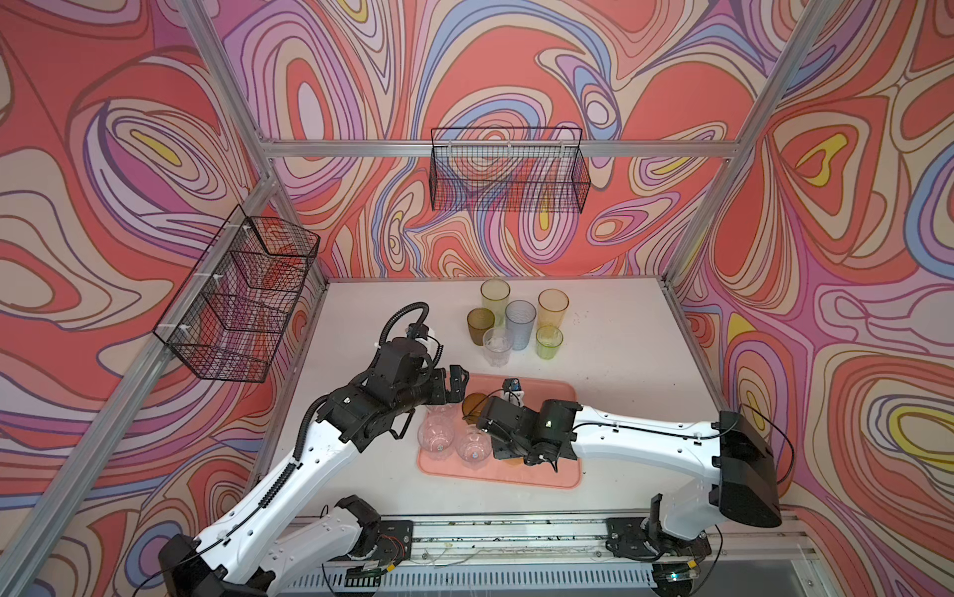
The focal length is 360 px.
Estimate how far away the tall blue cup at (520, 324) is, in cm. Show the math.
True size ≈ 15.2 cm
Endpoints: (520, 298), (520, 350)
Size in the image = 350 - 298 = 52 px
Depth = focal length * true size / size in the image = 360 * 15.2 / 52 = 105.2 cm
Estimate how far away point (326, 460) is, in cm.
45.3
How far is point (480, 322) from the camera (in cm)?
102.7
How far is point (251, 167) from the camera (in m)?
0.899
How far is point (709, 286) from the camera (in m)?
1.067
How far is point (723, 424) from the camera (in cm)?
44.9
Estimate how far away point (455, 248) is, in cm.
118.1
